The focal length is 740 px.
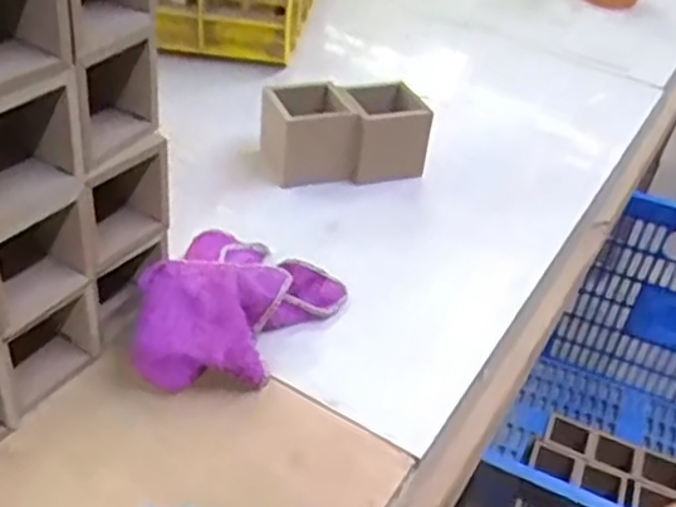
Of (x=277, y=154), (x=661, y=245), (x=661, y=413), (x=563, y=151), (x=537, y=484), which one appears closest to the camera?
(x=277, y=154)

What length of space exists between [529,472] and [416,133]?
0.390m

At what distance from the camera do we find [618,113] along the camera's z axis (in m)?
0.991

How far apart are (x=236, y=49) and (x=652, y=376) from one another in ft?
3.379

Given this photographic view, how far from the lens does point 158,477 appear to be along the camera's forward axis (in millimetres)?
379

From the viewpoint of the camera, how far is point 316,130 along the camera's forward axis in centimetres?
57.1

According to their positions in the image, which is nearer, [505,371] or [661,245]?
[505,371]

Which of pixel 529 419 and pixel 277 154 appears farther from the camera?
pixel 529 419

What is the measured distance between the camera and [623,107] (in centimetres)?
98.0

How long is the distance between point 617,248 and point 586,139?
0.297 m

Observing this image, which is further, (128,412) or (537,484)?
(537,484)

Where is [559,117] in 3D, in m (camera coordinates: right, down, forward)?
(0.302, -0.185, 1.018)

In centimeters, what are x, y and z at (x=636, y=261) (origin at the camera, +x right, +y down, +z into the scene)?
(50.8, 1.3, 127.8)

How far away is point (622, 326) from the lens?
135.9 cm

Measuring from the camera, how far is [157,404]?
1.362 ft

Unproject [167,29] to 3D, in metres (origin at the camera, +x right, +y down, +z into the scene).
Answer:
(-0.171, -0.225, 0.741)

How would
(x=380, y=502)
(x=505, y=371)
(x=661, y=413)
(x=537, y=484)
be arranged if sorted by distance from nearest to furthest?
(x=380, y=502)
(x=505, y=371)
(x=537, y=484)
(x=661, y=413)

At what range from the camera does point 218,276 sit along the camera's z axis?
1.401 ft

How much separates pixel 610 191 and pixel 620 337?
0.778m

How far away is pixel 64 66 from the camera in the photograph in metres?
0.323

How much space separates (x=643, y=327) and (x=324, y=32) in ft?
2.543

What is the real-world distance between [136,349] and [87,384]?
0.129ft

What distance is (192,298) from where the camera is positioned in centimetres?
41.6
